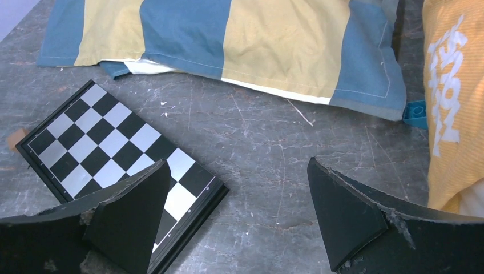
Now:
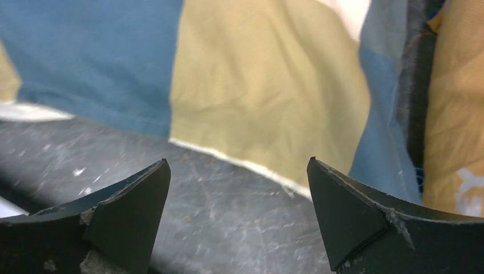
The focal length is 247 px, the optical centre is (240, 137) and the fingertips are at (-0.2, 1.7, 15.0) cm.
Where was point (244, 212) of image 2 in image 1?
[270, 133]
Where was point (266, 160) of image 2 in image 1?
[286, 85]
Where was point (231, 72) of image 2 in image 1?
[260, 22]
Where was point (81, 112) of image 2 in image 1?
[172, 63]
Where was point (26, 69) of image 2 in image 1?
[148, 38]
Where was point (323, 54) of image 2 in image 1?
[320, 2]
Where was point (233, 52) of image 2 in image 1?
[262, 11]
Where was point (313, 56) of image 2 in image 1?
[313, 4]
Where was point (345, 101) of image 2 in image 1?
[336, 29]
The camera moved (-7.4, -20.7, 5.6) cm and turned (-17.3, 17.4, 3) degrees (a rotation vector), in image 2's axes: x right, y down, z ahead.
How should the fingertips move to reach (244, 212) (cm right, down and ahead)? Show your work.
Same point in image 1: (270, 133)
Lens distortion: small
Without the rotation = (270, 133) rotated by (17.3, -17.4, -3) degrees = (191, 55)
Parallax in y = 55 − 212 = -157 px
Pixels from centre = 55 − 137 = -82 px
Depth = (focal length × move down − pixels from centre × move ahead) ÷ parallax = (247 × (-20.7) − (-82) × 5.6) ÷ (-157) = (-5112.9 − (-459.2)) ÷ (-157) = -4653.7 ÷ (-157) = 29.6 cm
Right of the camera = (x − centre x) × depth ÷ focal length = (244 − 240) × 29.6 ÷ 247 = 0.5 cm
Down from the camera = (y − centre y) × depth ÷ focal length = (212 − 137) × 29.6 ÷ 247 = 9.0 cm
From the fingertips = (right, down, depth) − fingertips = (0.5, 9.0, 29.6) − (-0.2, 1.7, 15.0) = (0.7, 7.3, 14.6) cm
Would closing now pinch that exact spot? no
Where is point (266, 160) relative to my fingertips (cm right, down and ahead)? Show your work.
Same point in image 1: (286, 85)
Lens distortion: small
Without the rotation = (286, 85) rotated by (17.3, -17.4, -3) degrees = (205, -1)
Parallax in y = -1 − 160 = -161 px
Pixels from centre = -1 − 137 = -138 px
Depth = (focal length × move down − pixels from centre × move ahead) ÷ parallax = (247 × (-20.7) − (-138) × 5.6) ÷ (-161) = (-5112.9 − (-772.8)) ÷ (-161) = -4340.1 ÷ (-161) = 27.0 cm
Right of the camera = (x − centre x) × depth ÷ focal length = (266 − 240) × 27.0 ÷ 247 = 2.8 cm
Down from the camera = (y − centre y) × depth ÷ focal length = (160 − 137) × 27.0 ÷ 247 = 2.5 cm
From the fingertips = (right, down, depth) − fingertips = (2.8, 2.5, 27.0) − (-0.2, 1.7, 15.0) = (3.0, 0.8, 12.0) cm
Would closing now pinch that exact spot? no
